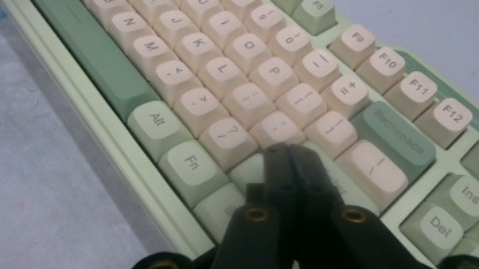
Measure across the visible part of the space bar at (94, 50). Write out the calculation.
Real size: about 1.7 cm
Edge pixels: (79, 63), (110, 38)
Size in the image = sqrt((110 - 79)^2 + (63 - 38)^2) = 40 px
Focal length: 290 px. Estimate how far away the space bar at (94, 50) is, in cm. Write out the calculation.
Depth = focal length * real size / size in the image = 290 * 1.7 / 40 = 12.3 cm
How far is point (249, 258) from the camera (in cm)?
5.8
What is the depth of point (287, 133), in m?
0.118
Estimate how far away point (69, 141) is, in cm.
13.3
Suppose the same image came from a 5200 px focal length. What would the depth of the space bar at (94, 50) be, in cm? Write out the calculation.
Depth = focal length * real size / size in the image = 5200 * 1.7 / 40 = 221.0 cm
